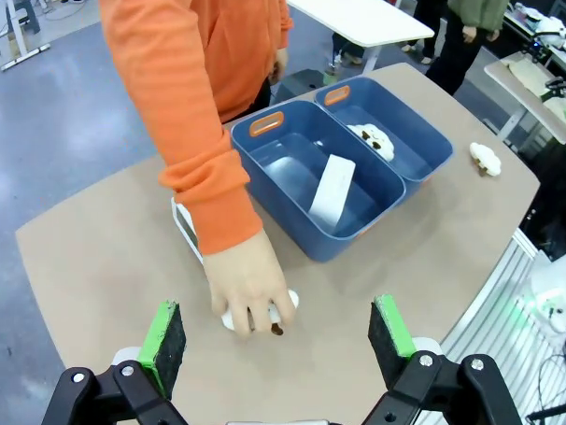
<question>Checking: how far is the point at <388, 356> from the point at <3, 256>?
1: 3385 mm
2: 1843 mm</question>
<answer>2</answer>
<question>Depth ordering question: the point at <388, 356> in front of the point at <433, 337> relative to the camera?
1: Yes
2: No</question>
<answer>1</answer>
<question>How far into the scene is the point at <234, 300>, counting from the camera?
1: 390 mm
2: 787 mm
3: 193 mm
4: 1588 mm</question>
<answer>1</answer>
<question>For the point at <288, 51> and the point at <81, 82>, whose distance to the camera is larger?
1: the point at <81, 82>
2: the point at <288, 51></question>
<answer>2</answer>
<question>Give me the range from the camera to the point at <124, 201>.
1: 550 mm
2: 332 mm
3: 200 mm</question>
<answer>1</answer>
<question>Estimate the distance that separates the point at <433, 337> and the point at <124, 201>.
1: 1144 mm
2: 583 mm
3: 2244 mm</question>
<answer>2</answer>
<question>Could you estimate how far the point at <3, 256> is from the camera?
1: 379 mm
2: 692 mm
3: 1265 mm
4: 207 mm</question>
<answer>3</answer>
